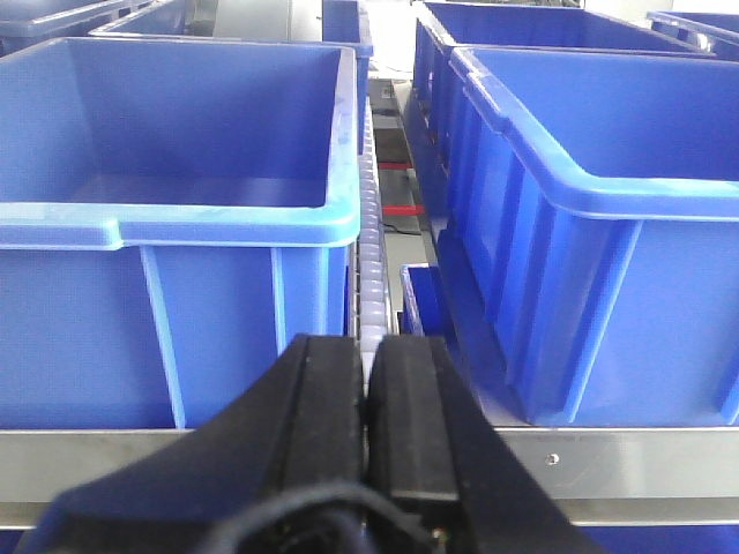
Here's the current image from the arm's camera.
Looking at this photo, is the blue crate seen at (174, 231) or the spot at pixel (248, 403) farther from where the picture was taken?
the blue crate seen at (174, 231)
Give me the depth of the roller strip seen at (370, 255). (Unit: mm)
578 mm
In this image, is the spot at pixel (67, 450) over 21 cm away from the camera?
yes
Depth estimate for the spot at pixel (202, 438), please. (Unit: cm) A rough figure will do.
8 cm
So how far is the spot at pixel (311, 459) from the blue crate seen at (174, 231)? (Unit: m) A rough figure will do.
0.21 m
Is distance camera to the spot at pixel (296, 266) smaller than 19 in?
yes
